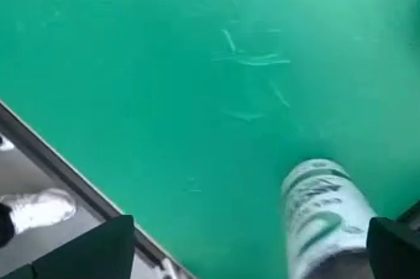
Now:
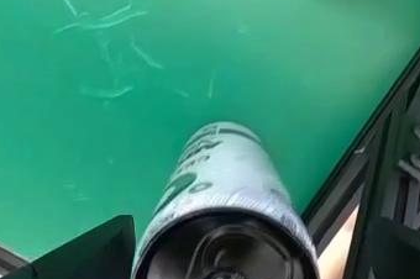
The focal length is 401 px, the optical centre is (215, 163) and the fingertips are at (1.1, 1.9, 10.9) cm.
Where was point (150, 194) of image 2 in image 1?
[253, 200]
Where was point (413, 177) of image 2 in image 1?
out of view
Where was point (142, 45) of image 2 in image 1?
[279, 85]
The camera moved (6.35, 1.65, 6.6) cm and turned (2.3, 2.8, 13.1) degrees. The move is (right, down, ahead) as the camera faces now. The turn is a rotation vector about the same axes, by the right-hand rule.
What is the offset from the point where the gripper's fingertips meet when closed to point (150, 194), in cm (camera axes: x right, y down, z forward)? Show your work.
In image 1: (253, 200)
Lens distortion: small
With the camera's turn undone = (253, 200) rotated by (-2.3, -2.8, -13.1) degrees = (243, 209)
Disparity in x = 243 - 150 = 93 px
Pixels from centre = 243 - 215 = 28 px
Depth = (focal length * move right - pixels from centre * move ahead) / disparity = (401 * 6.35 - 28 * 6.6) / 93 = (2546.35 - 184.8) / 93 = 2361.55 / 93 = 25.4 cm
Right of the camera = (x - centre x) * depth / focal length = (150 - 215) * 25.4 / 401 = -4.1 cm
Down from the camera = (y - centre y) * depth / focal length = (194 - 163) * 25.4 / 401 = 2.0 cm
From the fingertips = (right, down, depth) - fingertips = (-4.1, 2.0, 25.4) - (1.1, 1.9, 10.9) = (-5.2, 0.1, 14.5) cm
Would the fingertips close on that exact spot? no
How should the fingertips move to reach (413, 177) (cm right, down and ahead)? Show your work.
In image 1: out of view, so can't triangulate
Depth by eye ≈ 19.0 cm
Right of the camera = (x - centre x) * depth / focal length = (413 - 215) * 19.0 / 401 = 9.4 cm
Down from the camera = (y - centre y) * depth / focal length = (177 - 163) * 19.0 / 401 = 0.7 cm
From the fingertips = (right, down, depth) - fingertips = (9.4, 0.7, 19.0) - (1.1, 1.9, 10.9) = (8.3, -1.2, 8.1) cm
Would the fingertips close on that exact spot? no
